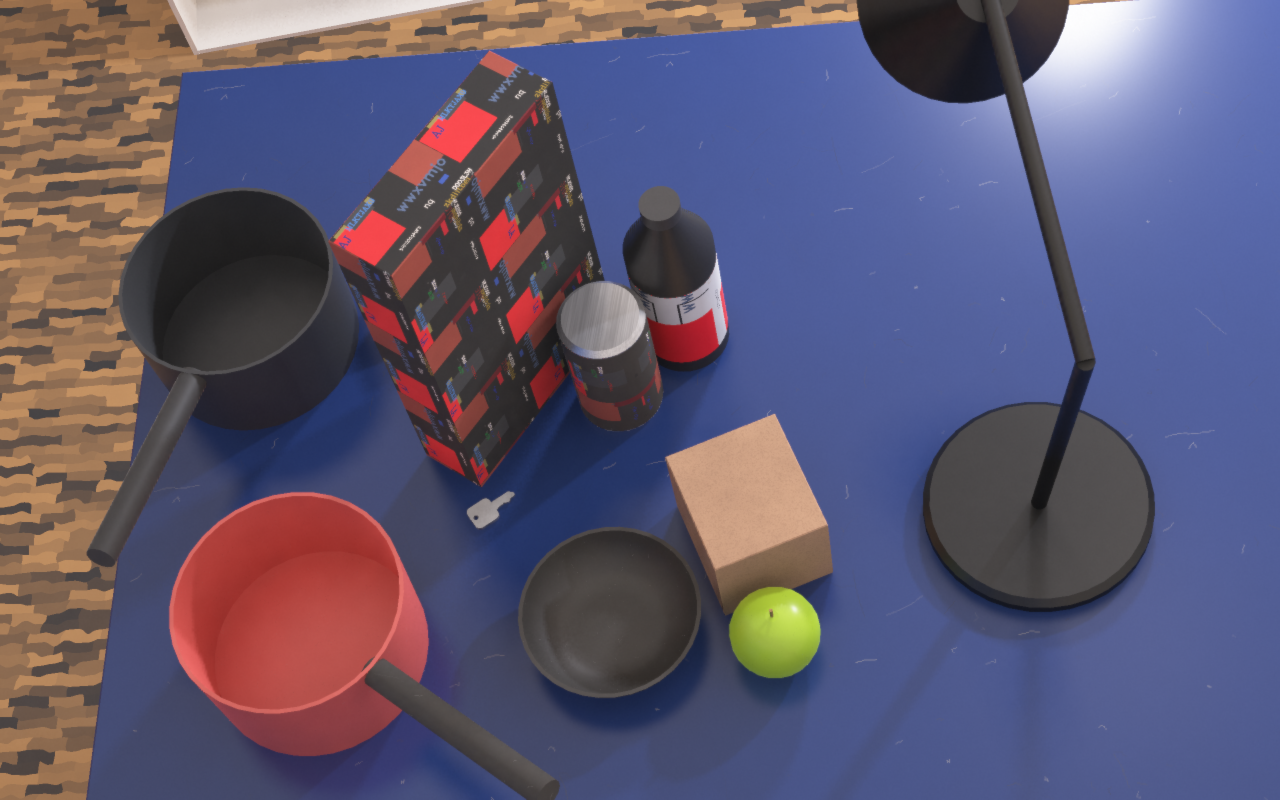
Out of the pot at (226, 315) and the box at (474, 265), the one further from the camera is the pot.
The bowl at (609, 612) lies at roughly 5 ft from the camera.
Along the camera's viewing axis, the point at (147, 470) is 5 ft out.
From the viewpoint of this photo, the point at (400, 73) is 6 ft away.
